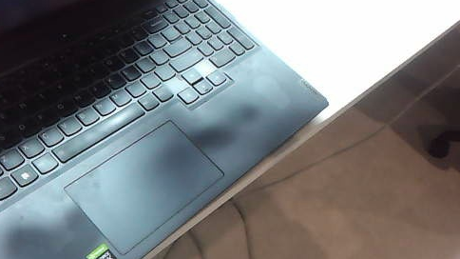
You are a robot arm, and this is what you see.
the touchpad at column 143, row 186 width: 7.4 cm
the touchpad at column 143, row 186 distance from viewpoint: 37.0 cm
